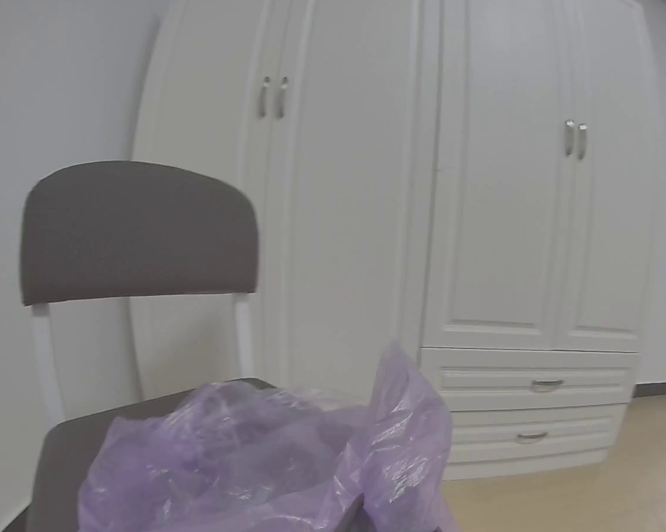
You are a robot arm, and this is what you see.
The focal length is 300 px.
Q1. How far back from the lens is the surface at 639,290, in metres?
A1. 0.66

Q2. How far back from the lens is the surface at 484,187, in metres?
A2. 0.70

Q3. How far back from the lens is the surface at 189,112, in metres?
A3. 0.76

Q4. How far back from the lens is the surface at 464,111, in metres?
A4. 0.70

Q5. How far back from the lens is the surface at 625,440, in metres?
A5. 0.77

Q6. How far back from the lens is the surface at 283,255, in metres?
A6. 0.75

